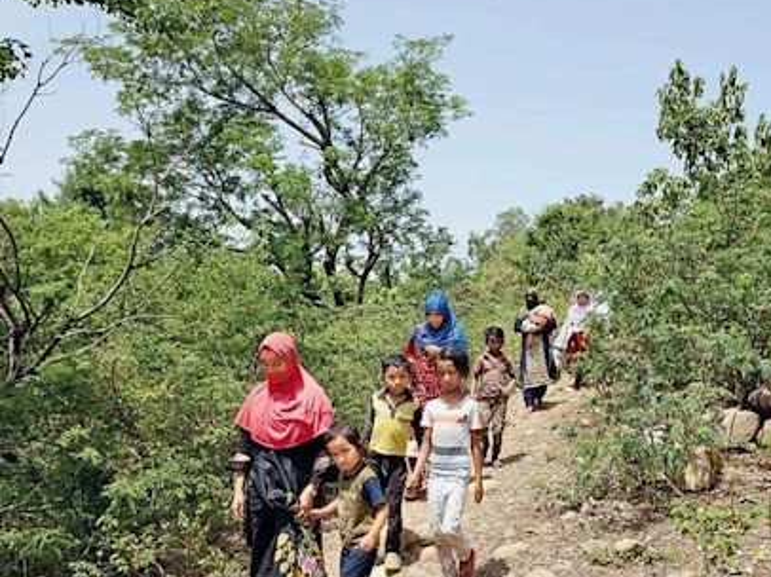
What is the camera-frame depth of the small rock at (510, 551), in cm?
513.5
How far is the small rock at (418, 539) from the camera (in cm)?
564.1
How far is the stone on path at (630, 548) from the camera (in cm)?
473.4
